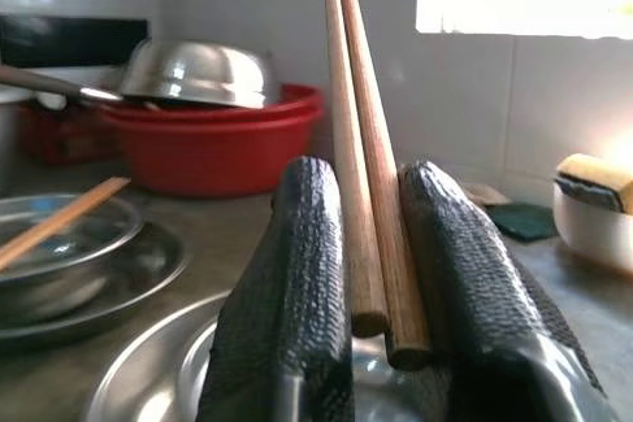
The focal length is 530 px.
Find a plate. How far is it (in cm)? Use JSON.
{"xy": [150, 262], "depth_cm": 37.1}
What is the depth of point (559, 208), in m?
0.45
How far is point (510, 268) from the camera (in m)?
0.06
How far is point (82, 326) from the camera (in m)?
0.30
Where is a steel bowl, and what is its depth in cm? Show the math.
Pixel: (167, 70)
Edge pixels: (127, 66), (277, 79)
Apparent span = √((277 - 127)² + (79 - 66)²) = 151 px
Actual span ≈ 18.0 cm
Depth = focal length × actual span / apparent span = 530 × 18.0 / 151 = 63.2 cm
